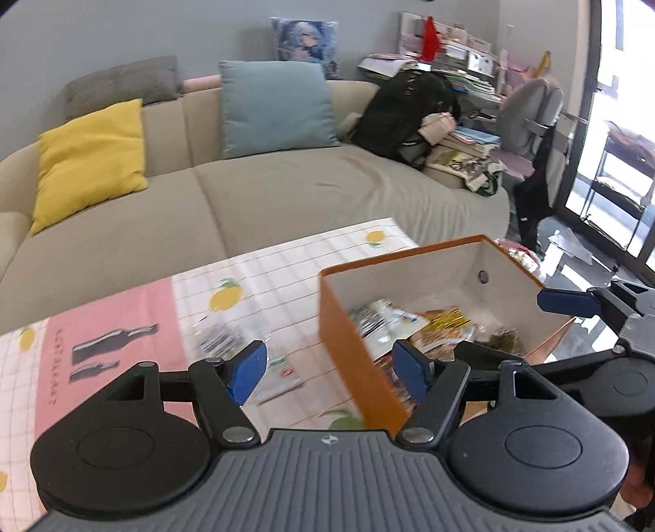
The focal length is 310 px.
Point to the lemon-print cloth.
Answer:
(262, 287)

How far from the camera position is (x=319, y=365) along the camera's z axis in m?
0.401

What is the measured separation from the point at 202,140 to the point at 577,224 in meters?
2.316

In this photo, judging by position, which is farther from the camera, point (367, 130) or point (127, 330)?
point (367, 130)

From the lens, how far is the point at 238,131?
99.9 centimetres

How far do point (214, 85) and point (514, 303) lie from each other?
1.330m

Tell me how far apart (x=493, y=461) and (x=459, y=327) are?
34.0 cm

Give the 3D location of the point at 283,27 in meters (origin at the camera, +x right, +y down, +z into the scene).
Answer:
(-0.205, -1.099, 1.025)

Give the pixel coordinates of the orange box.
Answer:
[356,327]

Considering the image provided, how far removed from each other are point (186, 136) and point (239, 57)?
478mm

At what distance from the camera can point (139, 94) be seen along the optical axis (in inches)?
34.33

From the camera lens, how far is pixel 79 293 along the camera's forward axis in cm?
47.8

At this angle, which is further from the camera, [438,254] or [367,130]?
[367,130]

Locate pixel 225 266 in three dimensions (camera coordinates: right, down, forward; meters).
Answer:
(-0.199, -0.013, 0.563)

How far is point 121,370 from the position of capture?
35.8 centimetres

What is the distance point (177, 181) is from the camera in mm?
875

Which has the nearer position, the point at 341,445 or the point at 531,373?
the point at 341,445

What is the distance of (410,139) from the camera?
101.2 cm

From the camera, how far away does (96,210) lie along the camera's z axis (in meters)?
0.704
